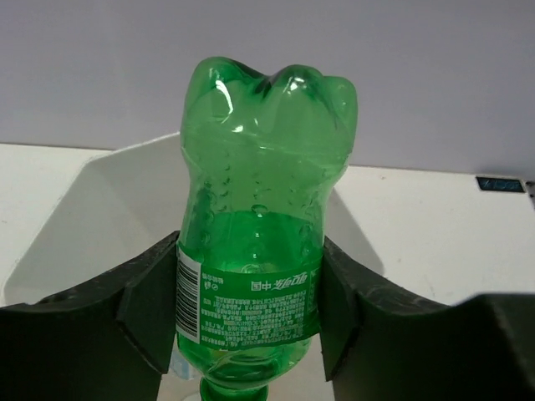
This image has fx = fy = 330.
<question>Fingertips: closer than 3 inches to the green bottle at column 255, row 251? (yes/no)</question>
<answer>Yes.</answer>
